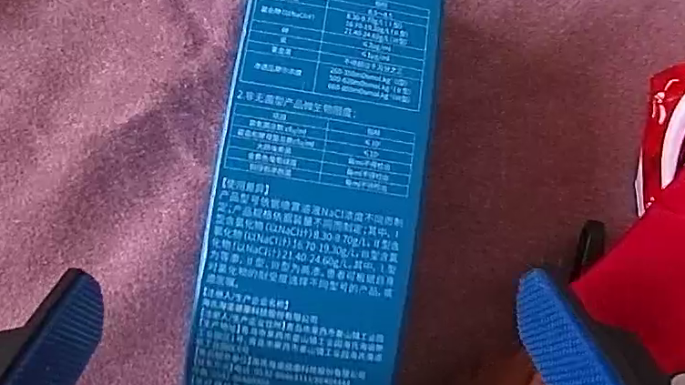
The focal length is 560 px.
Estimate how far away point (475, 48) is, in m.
0.160
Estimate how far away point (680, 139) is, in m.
0.154
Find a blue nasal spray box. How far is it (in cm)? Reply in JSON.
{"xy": [331, 99], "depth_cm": 10.4}
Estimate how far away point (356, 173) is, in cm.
10.2
